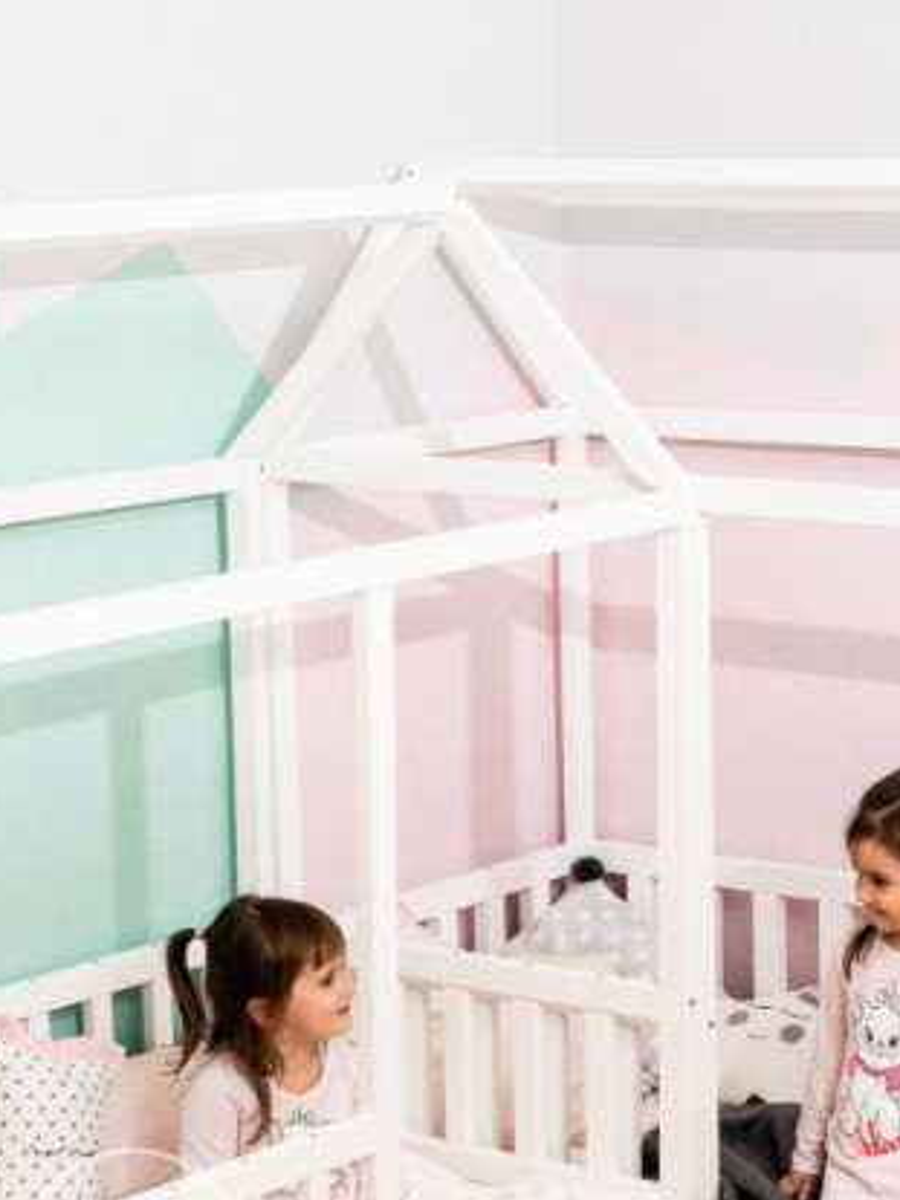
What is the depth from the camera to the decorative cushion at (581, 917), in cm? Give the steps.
Opposite edges: (508, 947), (654, 947)
Physical size across the line of sight ≈ 19.2 cm
Size in pixels = 654 - 508 = 146 px
Focal length ≈ 2950 px
Depth = focal length * physical size / size in pixels = 2950 * 19.2 / 146 = 387.9 cm
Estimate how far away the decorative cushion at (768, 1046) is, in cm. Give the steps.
Opposite edges: (783, 992), (783, 1103)
Physical size across the line of sight ≈ 14.0 cm
Size in pixels = 1103 - 992 = 111 px
Depth = focal length * physical size / size in pixels = 2950 * 14.0 / 111 = 372.1 cm
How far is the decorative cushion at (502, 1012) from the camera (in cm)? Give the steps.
Opposite edges: (399, 904), (581, 1148)
Physical size across the line of sight ≈ 37.8 cm
Size in pixels = sqrt((581 - 399)^2 + (1148 - 904)^2) = 304 px
Depth = focal length * physical size / size in pixels = 2950 * 37.8 / 304 = 366.8 cm
